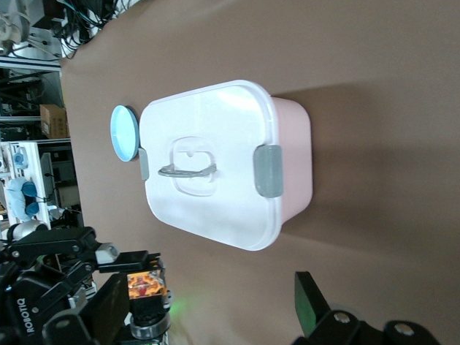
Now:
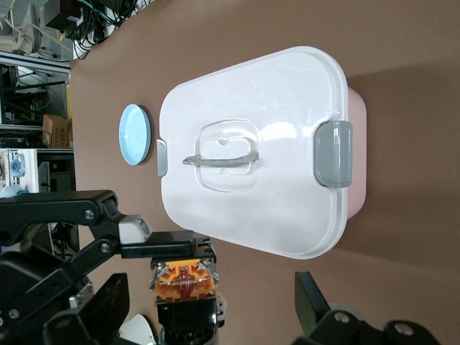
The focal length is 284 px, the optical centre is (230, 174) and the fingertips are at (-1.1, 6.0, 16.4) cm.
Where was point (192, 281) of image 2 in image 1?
[145, 285]
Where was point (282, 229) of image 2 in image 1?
[236, 228]
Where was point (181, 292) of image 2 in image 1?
[139, 292]
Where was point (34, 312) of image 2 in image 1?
[48, 308]
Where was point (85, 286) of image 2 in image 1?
[79, 289]
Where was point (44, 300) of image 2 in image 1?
[53, 301]
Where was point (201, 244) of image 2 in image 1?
[152, 259]
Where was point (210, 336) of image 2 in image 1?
[162, 317]
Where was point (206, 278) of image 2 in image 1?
[155, 282]
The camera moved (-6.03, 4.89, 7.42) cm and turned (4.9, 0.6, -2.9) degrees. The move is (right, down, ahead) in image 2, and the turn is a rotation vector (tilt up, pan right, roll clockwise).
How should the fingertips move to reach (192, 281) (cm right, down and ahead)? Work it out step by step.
In image 1: (145, 285)
Lens distortion: small
With the camera's turn undone = (145, 285) rotated by (-4.9, -0.6, 2.9) degrees = (132, 310)
Parallax in x = 132 - 192 = -60 px
Pixels from centre = 132 - 230 = -98 px
Depth = (focal length * move right - pixels from centre * move ahead) / parallax = (284 * (-6.03) - (-98) * 7.42) / (-60) = (-1712.52 - (-727.16)) / (-60) = -985.36 / (-60) = 16.4 cm
Right of the camera = (x - centre x) * depth / focal length = (192 - 230) * 16.4 / 284 = -2.2 cm
Down from the camera = (y - centre y) * depth / focal length = (281 - 174) * 16.4 / 284 = 6.2 cm
From the fingertips = (right, down, depth) - fingertips = (-2.2, 6.2, 16.4) - (-1.1, 6.0, 16.4) = (-1.1, 0.2, 0.0) cm
Is that point where the fingertips would close? yes
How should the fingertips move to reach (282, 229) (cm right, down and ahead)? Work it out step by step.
In image 1: (236, 228)
Lens distortion: small
With the camera's turn undone = (236, 228) rotated by (-4.9, -0.6, 2.9) degrees = (230, 254)
Parallax in x = 230 - 282 = -52 px
Pixels from centre = 230 - 230 = 0 px
Depth = (focal length * move right - pixels from centre * move ahead) / parallax = (284 * (-6.03) - 0 * 7.42) / (-52) = (-1712.52 - 0) / (-52) = -1712.52 / (-52) = 32.9 cm
Right of the camera = (x - centre x) * depth / focal length = (282 - 230) * 32.9 / 284 = 6.0 cm
Down from the camera = (y - centre y) * depth / focal length = (229 - 174) * 32.9 / 284 = 6.4 cm
From the fingertips = (right, down, depth) - fingertips = (6.0, 6.4, 32.9) - (-1.1, 6.0, 16.4) = (7.1, 0.4, 16.5) cm
Is that point where the fingertips would close? no
